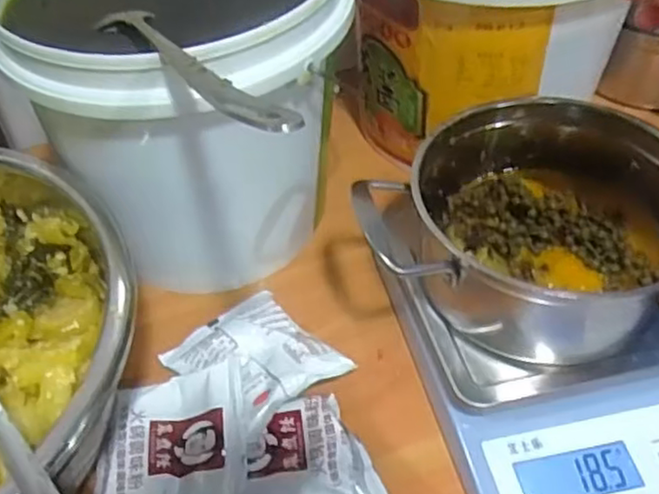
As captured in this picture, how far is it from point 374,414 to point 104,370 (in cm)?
17.4

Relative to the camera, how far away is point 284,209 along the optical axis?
1.437ft

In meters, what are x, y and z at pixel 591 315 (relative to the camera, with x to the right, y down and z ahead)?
(0.140, 0.036, 0.382)

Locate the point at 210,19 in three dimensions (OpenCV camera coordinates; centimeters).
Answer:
(-9.7, -18.5, 53.9)

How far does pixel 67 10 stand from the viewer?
44.9 cm

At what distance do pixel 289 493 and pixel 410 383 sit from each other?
10.9 centimetres

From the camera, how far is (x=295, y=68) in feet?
1.143

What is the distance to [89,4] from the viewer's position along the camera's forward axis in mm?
460

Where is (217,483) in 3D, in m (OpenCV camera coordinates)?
(-0.059, 0.125, 0.357)

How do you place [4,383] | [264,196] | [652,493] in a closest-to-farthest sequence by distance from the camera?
[4,383] < [652,493] < [264,196]

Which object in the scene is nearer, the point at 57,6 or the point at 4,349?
the point at 4,349

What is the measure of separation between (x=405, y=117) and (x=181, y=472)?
0.956 feet

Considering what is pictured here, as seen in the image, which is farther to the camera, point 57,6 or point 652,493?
point 57,6

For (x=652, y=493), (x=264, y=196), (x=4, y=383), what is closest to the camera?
(x=4, y=383)

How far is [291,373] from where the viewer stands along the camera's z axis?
0.391m

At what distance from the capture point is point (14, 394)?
0.970 feet

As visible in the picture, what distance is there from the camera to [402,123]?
50.8 cm

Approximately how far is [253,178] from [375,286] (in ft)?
0.407

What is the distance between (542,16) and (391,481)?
28.8 cm

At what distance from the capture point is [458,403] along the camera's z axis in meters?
0.381

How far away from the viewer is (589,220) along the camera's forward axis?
0.387 metres

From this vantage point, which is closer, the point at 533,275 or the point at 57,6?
the point at 533,275

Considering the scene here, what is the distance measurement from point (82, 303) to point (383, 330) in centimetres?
19.6
